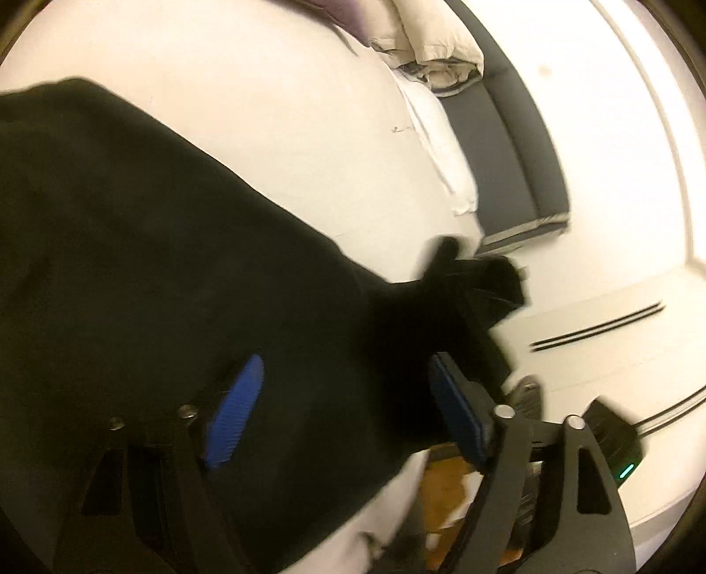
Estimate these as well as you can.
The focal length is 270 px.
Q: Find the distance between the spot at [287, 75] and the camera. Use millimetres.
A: 247
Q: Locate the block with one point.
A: no block in this image
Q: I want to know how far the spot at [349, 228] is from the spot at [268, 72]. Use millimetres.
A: 202
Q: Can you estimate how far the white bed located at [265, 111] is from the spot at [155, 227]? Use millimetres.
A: 167
